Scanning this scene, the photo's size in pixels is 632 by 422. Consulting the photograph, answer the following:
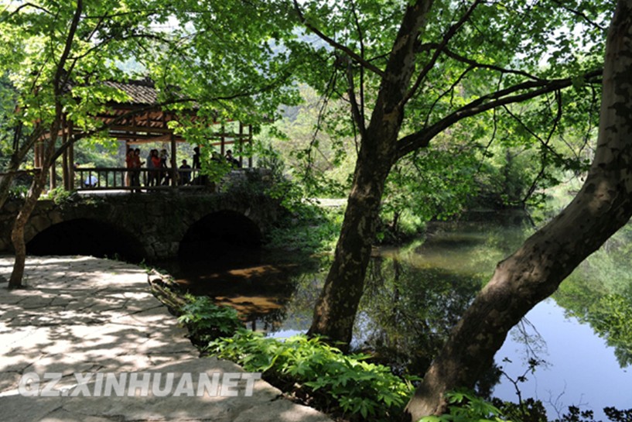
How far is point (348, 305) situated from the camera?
475cm

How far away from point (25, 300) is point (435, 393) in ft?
17.2

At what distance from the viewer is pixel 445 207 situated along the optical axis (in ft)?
23.2

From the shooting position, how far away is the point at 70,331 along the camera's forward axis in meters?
4.39

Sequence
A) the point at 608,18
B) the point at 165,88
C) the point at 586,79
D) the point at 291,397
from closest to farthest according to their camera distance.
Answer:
the point at 291,397 → the point at 586,79 → the point at 608,18 → the point at 165,88

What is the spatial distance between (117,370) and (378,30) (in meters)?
5.47

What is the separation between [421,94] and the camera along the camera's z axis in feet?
23.2

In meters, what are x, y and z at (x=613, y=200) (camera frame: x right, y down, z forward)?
(1.46, -0.05, 2.16)

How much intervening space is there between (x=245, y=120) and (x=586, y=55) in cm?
471

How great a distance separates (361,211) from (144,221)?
381 inches

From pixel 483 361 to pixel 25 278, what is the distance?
685cm

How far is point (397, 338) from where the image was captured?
7832 millimetres

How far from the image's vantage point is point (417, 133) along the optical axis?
469cm

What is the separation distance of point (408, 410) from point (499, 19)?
177 inches

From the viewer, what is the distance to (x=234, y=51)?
6.79m

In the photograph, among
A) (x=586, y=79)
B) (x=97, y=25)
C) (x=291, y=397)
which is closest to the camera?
(x=291, y=397)

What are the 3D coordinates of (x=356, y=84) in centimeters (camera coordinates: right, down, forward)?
(75, -231, 801)

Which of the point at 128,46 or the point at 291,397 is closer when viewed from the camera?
the point at 291,397

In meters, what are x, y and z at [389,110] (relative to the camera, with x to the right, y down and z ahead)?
(0.76, -1.04, 4.56)

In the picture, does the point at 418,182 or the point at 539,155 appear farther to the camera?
the point at 418,182

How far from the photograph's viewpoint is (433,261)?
47.9ft

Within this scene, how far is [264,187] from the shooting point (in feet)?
53.3
